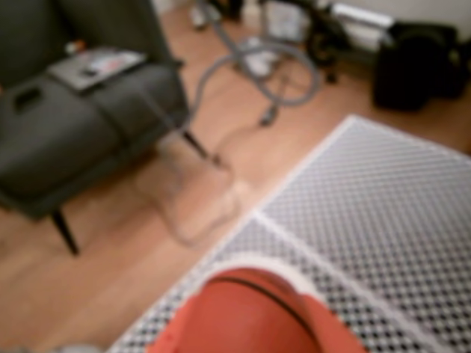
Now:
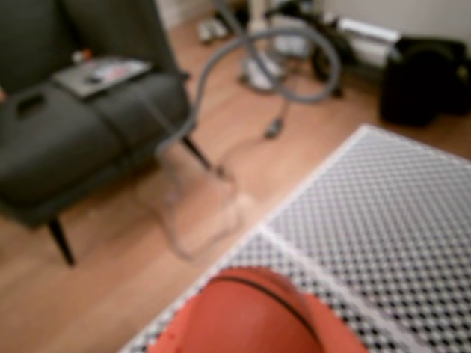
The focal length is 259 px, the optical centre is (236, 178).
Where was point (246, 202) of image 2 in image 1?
[242, 189]
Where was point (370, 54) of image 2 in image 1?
[363, 39]
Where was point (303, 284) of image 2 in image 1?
[294, 262]
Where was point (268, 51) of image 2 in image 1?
[262, 36]
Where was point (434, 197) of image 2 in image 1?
[413, 182]
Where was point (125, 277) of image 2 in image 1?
[129, 263]
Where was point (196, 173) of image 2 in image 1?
[193, 162]
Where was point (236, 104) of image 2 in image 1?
[231, 92]
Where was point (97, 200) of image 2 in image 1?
[97, 191]
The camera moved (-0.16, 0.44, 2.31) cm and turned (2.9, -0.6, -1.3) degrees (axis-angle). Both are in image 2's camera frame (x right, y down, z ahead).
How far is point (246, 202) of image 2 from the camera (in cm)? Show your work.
Match in image 1: (242, 189)
Lens distortion: small
With the camera's turn undone = (242, 189) rotated by (-2.9, 0.6, 1.3) degrees = (244, 202)
Shift in x = 244 - 246 = -2 px, too small to triangulate
Depth by eye ~ 88.1 cm
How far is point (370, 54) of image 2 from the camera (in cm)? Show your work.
Match in image 1: (363, 39)
Lens distortion: small
With the camera's turn undone = (363, 39) rotated by (-2.9, 0.6, 1.3) degrees = (366, 58)
Shift in x = 366 - 370 = -4 px, too small to triangulate
Depth by eye ~ 102.1 cm
